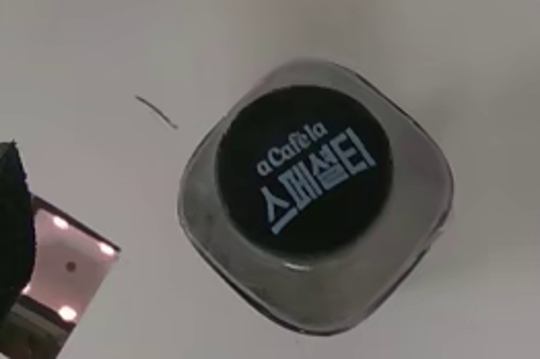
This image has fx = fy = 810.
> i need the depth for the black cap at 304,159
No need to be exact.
About 17 cm.
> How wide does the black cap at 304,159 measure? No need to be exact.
Probably around 4 cm.
